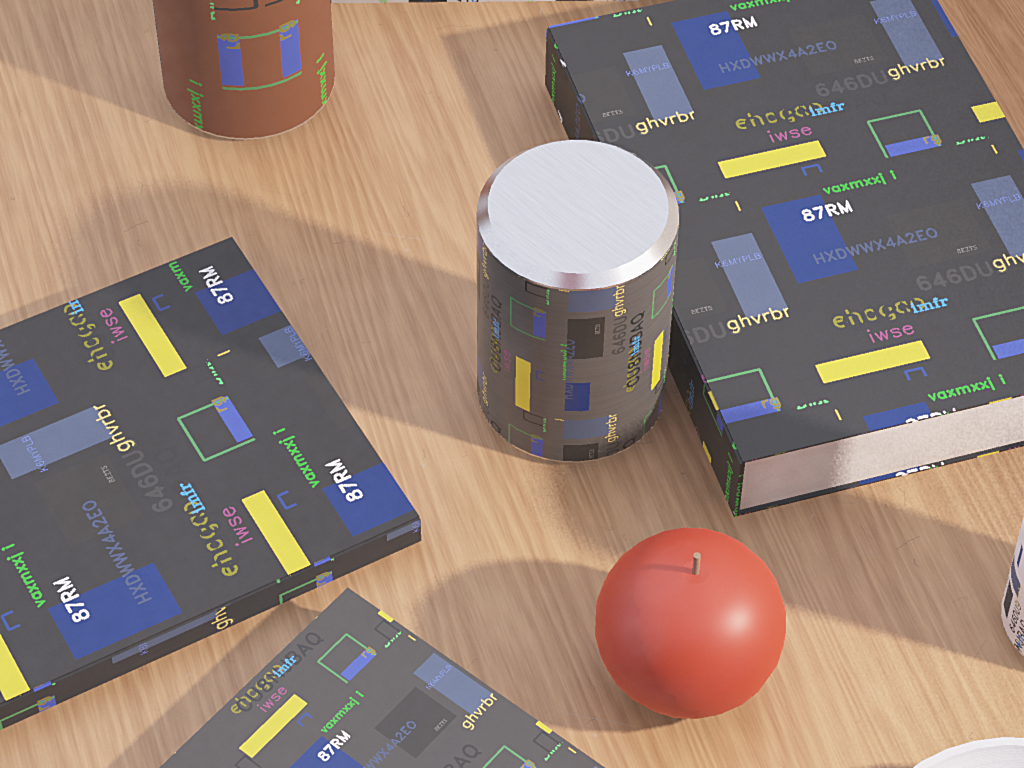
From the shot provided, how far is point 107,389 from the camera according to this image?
1.069 metres

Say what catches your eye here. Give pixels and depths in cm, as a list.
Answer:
- can (574, 299): 98.7 cm

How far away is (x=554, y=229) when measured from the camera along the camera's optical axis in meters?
0.995

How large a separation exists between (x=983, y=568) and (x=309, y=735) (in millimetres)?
264

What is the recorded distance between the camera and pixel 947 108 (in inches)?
44.92

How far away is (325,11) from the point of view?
1.148m

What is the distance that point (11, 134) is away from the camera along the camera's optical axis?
3.857 ft

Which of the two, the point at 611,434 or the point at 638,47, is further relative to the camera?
the point at 638,47

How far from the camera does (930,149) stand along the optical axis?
3.695 ft

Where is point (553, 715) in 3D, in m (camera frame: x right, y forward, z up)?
(0.015, 0.995, -0.120)

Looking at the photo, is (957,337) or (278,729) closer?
(278,729)

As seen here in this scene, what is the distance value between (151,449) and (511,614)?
153mm

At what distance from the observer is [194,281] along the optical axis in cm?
110.4

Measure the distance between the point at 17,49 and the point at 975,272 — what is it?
43.1 centimetres

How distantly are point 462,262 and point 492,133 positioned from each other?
0.245 feet

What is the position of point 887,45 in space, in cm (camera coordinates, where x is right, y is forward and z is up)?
(15.9, 116.4, 14.3)

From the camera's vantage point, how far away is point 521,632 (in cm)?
101.7

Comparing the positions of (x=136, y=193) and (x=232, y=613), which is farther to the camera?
(x=136, y=193)
